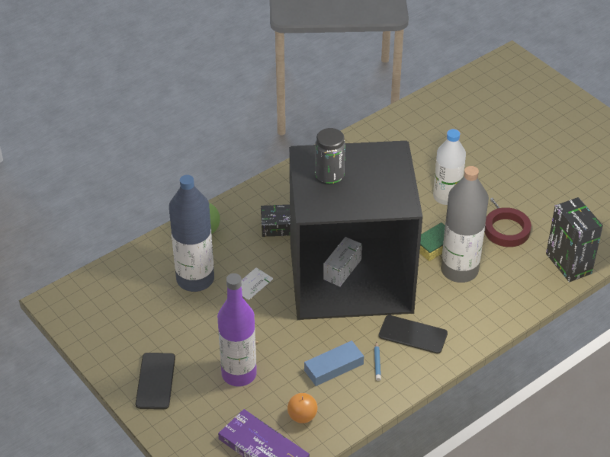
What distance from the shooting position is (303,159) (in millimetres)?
2909

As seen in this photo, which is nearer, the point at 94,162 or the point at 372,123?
the point at 372,123

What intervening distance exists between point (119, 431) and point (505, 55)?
4.852 ft

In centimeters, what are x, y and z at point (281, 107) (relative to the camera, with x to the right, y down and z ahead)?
(-7.7, -40.2, 445.6)

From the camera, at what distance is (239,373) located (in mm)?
2833

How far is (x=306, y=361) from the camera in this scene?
113.14 inches

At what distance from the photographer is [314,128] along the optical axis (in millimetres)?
4567

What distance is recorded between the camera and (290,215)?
3.076 m

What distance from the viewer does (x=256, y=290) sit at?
305.5cm

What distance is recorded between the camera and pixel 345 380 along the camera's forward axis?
287.6 cm

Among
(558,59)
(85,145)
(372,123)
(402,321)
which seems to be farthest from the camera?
(558,59)

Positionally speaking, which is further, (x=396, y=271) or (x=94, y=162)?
(x=94, y=162)

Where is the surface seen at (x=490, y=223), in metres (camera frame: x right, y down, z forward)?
(0.439, -0.012, 3.172)

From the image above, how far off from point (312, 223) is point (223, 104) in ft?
6.382

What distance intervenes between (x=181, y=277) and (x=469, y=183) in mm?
681

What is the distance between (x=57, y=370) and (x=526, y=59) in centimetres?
158.2

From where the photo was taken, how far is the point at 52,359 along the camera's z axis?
386.5 cm
